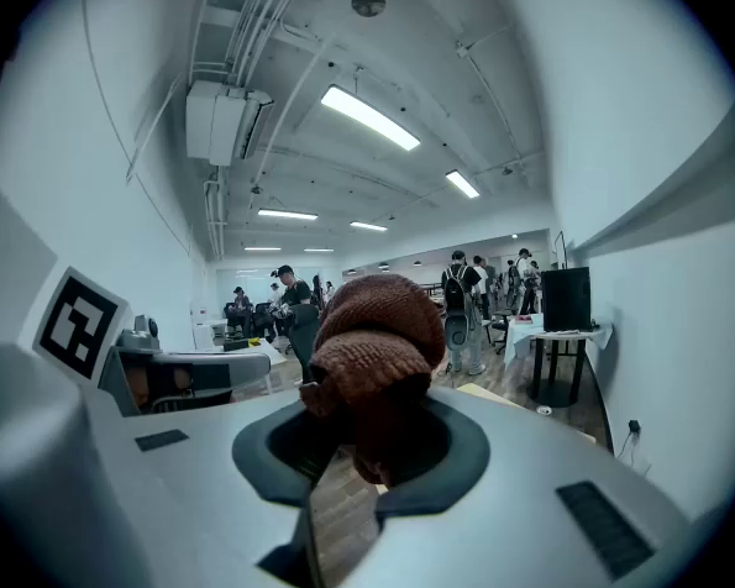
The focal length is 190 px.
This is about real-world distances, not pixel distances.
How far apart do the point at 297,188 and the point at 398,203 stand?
2642 mm

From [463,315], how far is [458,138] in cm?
263.9

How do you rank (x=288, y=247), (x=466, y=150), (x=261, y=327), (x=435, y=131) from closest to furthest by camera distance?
(x=435, y=131) < (x=466, y=150) < (x=261, y=327) < (x=288, y=247)

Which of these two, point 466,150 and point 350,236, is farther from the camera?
point 350,236

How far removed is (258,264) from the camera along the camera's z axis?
17.161 ft

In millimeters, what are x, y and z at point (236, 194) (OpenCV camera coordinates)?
(-2905, -2174, 3307)

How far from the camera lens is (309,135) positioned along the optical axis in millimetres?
2073

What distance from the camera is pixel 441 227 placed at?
4895mm

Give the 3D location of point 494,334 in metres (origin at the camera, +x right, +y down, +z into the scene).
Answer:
(2.519, 0.819, 3.270)

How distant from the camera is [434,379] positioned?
2164mm

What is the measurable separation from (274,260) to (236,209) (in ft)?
6.108

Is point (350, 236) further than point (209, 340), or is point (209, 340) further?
point (350, 236)

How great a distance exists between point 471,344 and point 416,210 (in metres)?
4.357

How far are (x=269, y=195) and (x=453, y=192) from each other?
14.441ft

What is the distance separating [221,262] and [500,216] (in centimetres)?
785.2

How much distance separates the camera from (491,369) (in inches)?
83.09

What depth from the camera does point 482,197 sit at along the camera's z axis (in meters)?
3.915

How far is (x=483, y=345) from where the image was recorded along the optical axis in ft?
9.671

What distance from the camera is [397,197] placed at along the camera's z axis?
437.1 cm

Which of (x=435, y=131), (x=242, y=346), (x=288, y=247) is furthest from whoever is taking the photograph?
(x=288, y=247)

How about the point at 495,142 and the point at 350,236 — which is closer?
the point at 495,142

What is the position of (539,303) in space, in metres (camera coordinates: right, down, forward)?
(3.400, 0.223, 2.944)

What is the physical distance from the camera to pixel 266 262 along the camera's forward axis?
528.9cm
